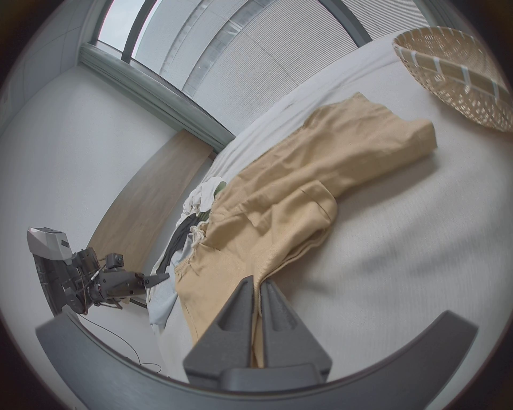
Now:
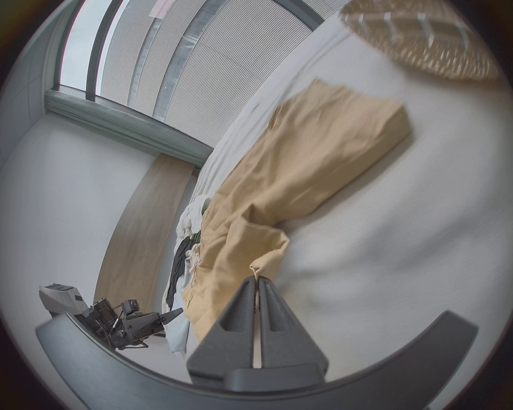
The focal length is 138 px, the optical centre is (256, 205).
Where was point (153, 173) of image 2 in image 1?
[171, 146]
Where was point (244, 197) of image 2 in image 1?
[269, 182]
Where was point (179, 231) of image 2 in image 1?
[186, 207]
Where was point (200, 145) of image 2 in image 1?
[223, 130]
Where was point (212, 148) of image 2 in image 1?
[234, 136]
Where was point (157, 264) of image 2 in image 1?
[155, 234]
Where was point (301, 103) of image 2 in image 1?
[341, 111]
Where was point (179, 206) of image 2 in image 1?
[189, 184]
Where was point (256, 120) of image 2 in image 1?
[289, 117]
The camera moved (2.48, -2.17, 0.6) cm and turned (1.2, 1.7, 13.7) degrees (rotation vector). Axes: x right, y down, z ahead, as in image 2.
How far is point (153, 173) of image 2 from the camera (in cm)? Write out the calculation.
Same point in image 1: (171, 146)
Lens distortion: too large to triangulate
Depth by eye ≈ 104.7 cm
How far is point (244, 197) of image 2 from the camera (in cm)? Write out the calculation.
Same point in image 1: (269, 182)
Lens distortion: small
Corrected for the turn = (269, 182) rotated by (-1.2, -1.7, -13.7) degrees = (259, 183)
Disparity in x = 259 − 244 = 15 px
Pixels from centre = 259 − 256 = 3 px
Depth = (focal length × move right − pixels from centre × move ahead) / disparity = (138 × 2.48 − 3 × 0.6) / 15 = (342.24 − 1.8) / 15 = 340.44 / 15 = 22.7 cm
